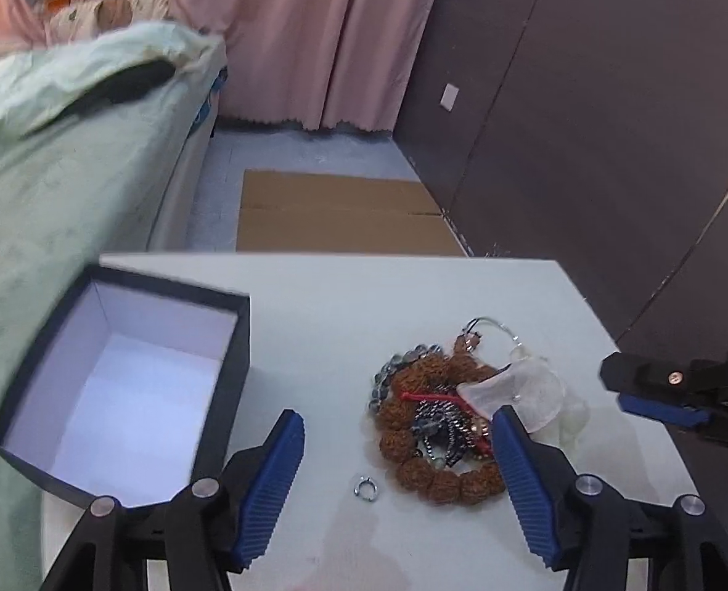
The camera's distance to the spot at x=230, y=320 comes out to 0.193 m.
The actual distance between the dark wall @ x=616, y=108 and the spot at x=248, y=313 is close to 0.828 m.
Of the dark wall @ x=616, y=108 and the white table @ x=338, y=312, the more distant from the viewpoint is the dark wall.
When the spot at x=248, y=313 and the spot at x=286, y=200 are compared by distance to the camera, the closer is the spot at x=248, y=313.
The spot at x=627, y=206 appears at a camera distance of 0.611 m.
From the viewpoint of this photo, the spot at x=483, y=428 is 0.199 m away.
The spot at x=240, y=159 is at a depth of 1.353 m.
